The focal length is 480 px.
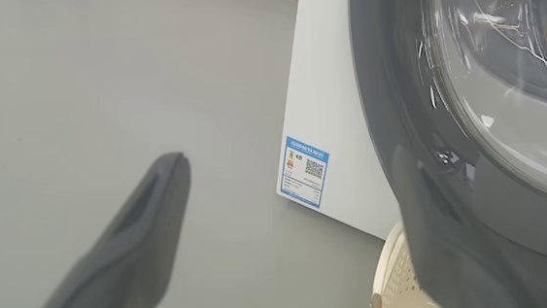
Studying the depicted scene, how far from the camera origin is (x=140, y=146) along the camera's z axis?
2.506 feet

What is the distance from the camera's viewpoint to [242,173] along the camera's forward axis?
0.76 metres

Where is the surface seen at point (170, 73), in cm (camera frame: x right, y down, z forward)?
(-20.0, -15.8, 93.6)

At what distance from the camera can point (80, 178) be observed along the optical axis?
0.69 metres

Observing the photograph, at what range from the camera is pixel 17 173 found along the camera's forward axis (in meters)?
0.69

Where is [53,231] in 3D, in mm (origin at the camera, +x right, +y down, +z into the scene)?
(-274, 97, 623)

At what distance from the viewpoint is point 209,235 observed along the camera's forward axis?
0.66m

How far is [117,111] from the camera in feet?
2.70

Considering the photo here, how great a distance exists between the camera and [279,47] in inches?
41.46

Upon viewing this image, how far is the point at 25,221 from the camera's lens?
62.7cm

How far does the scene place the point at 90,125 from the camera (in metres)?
0.79

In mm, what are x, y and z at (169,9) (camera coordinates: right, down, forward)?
(-248, -346, 1128)
